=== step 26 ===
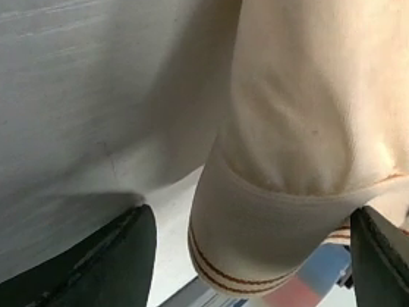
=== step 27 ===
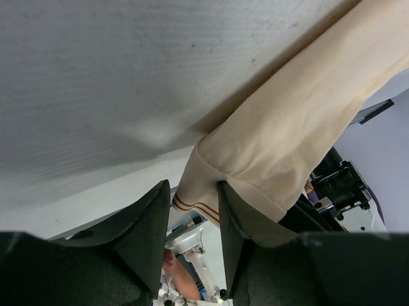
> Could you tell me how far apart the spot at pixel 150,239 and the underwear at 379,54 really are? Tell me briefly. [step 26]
Around 7.6 cm.
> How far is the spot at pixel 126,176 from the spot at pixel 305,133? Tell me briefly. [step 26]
Approximately 4.4 cm.
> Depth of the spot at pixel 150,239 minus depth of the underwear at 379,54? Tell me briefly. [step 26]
4.4 cm, approximately.
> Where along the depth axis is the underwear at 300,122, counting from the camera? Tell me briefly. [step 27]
About 13.6 cm.
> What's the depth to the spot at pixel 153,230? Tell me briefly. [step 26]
15.2 cm or so.
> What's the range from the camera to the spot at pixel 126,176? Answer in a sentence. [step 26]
It's 13.5 cm away.
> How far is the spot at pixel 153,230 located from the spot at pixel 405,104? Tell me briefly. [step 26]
Best guess: 7.2 cm.
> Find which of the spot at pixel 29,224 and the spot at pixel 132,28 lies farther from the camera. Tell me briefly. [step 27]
The spot at pixel 29,224, I'd say.
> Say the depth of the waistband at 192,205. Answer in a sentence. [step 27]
The camera is 15.2 cm from the waistband at 192,205.
